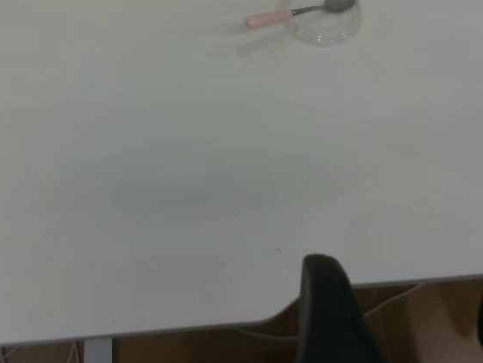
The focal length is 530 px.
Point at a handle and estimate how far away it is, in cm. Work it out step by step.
Location: (258, 21)
Edge pixels: (244, 23), (291, 15)
Span in the image = √((291 - 244)² + (23 - 15)²) = 48 px
Physical span ≈ 5.3 cm
Distance from the camera = focal length × physical span / span in the image = 530 × 5.3 / 48 = 58.5 cm
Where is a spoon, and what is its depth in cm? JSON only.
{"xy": [339, 2], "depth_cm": 59.1}
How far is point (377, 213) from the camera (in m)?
0.494
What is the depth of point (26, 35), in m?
0.569
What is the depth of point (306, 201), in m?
0.497
